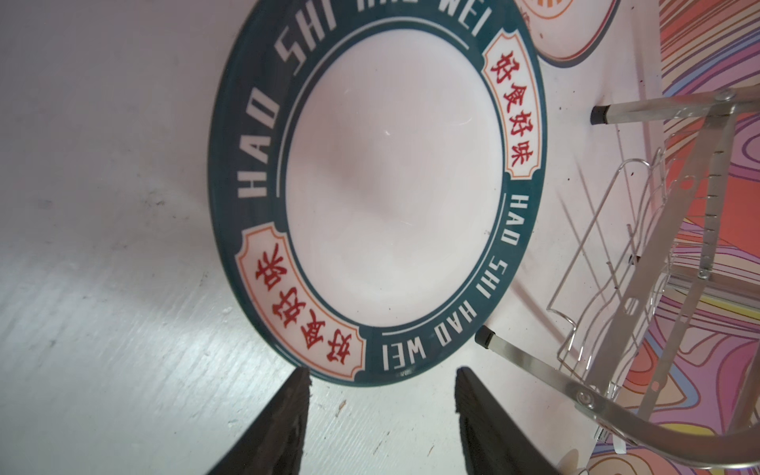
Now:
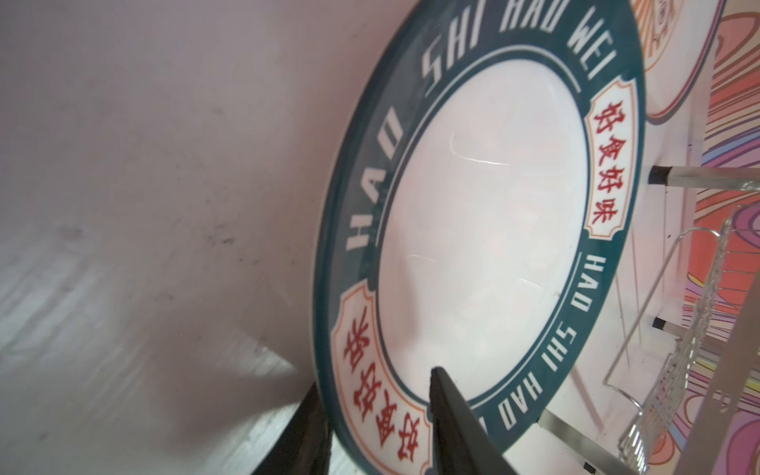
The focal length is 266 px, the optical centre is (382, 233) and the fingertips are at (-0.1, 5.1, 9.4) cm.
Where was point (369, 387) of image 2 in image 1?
[291, 305]
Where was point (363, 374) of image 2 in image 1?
[283, 294]
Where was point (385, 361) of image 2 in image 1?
[308, 289]
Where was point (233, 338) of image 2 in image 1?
[180, 275]
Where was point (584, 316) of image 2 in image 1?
[513, 249]
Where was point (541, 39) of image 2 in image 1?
[409, 9]
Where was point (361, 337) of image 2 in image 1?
[276, 266]
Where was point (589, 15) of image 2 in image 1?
out of view
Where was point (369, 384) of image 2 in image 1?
[291, 302]
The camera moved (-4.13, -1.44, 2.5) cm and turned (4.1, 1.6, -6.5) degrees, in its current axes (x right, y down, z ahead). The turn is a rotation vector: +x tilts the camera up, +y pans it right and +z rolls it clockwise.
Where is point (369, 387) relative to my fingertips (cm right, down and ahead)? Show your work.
Match in image 1: (291, 305)
Lens distortion: small
Without the rotation = (291, 305) rotated by (-4.1, -1.6, 6.5) degrees = (272, 315)
Disparity in x = 272 - 369 = -97 px
Pixels from centre = 272 - 382 = -110 px
Depth = (focal length * move right - pixels from centre * move ahead) / disparity = (266 * (-4.13) - (-110) * 2.5) / (-97) = (-1098.58 - (-275)) / (-97) = -823.58 / (-97) = 8.5 cm
Right of the camera ~ -0.4 cm
Down from the camera ~ 4.6 cm
From the fingertips = (right, down, depth) - fingertips = (-0.4, 4.6, 8.5) - (-0.1, 5.1, 9.4) = (-0.3, -0.5, -0.9) cm
Between the fingers? yes
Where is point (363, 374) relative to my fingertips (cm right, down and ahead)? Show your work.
Match in image 1: (283, 294)
Lens distortion: small
Without the rotation = (283, 294) rotated by (-4.1, -1.6, 6.5) degrees = (265, 303)
Disparity in x = 265 - 363 = -98 px
Pixels from centre = 265 - 382 = -117 px
Depth = (focal length * move right - pixels from centre * move ahead) / disparity = (266 * (-4.13) - (-117) * 2.5) / (-98) = (-1098.58 - (-292.5)) / (-98) = -806.08 / (-98) = 8.2 cm
Right of the camera ~ -0.6 cm
Down from the camera ~ 4.1 cm
From the fingertips = (right, down, depth) - fingertips = (-0.6, 4.1, 8.2) - (-0.1, 5.1, 9.4) = (-0.5, -1.0, -1.2) cm
Between the fingers? maybe
